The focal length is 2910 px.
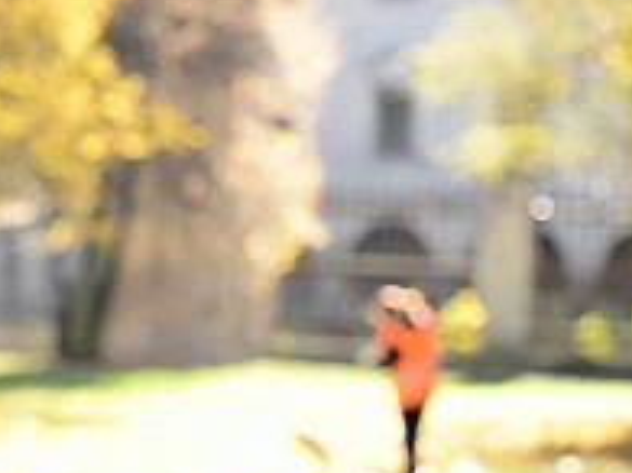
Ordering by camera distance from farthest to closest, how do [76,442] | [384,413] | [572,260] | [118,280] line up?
[572,260] → [118,280] → [384,413] → [76,442]

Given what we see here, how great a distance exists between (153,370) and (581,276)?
1991cm

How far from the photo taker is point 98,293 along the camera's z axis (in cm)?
5434

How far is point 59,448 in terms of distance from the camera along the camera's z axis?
31.2 meters

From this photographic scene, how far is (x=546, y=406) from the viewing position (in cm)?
4352

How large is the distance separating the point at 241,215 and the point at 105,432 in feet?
62.3

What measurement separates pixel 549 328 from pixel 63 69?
55.1 ft

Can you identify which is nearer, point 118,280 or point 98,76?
point 98,76

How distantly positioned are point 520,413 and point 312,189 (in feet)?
54.7

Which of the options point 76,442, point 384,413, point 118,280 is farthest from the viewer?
point 118,280

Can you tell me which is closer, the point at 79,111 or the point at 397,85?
the point at 79,111

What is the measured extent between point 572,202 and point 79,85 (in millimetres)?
24924

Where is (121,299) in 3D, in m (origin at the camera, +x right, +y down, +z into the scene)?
(-3.65, 1.18, 54.81)

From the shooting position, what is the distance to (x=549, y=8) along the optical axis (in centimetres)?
4552

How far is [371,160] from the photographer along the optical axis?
79.4m

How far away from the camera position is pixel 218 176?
5215cm

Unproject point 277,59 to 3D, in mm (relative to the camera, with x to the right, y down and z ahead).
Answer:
(-705, -3170, 52636)

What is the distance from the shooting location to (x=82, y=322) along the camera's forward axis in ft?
177

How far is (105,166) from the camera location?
5140 centimetres

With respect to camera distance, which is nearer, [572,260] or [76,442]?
[76,442]

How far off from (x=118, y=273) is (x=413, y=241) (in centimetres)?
1989

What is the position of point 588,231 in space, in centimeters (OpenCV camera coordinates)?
(644, -10, 7015)

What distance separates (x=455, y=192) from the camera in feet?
241
